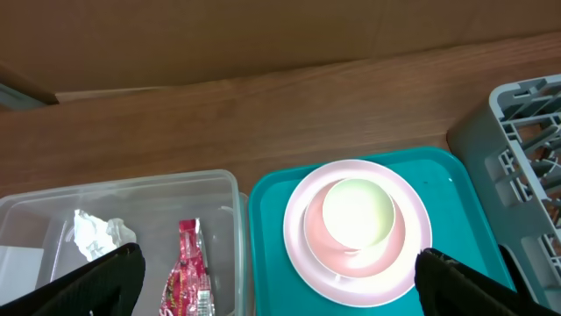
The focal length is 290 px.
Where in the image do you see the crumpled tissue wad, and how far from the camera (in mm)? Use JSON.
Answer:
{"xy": [96, 233], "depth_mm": 366}

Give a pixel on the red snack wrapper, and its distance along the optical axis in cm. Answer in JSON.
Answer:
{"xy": [188, 268], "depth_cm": 36.6}

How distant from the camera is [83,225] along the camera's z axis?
0.375 m

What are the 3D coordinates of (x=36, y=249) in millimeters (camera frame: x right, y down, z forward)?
(-343, 127, 394)

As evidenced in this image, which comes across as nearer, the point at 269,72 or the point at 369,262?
the point at 369,262

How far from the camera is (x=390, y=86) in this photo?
46.9cm

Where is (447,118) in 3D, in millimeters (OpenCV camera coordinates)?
(255, -62, 434)

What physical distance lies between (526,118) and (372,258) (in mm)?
292

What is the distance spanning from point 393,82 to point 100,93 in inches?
22.09

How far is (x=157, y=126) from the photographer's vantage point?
496 millimetres

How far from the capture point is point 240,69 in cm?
51.0

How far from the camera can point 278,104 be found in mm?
483

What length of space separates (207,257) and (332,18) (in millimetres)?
387

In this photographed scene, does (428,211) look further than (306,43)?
No

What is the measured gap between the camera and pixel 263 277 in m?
0.372

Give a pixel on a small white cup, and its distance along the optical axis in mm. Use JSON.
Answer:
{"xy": [358, 211], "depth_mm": 301}

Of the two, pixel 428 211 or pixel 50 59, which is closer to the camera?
pixel 428 211

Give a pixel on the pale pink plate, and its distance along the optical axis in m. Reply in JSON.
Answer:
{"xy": [401, 256], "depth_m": 0.349}

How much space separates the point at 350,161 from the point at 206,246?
0.235 meters

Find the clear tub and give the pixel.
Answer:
(131,189)

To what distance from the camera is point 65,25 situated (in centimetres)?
42.4

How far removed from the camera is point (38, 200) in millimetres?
368
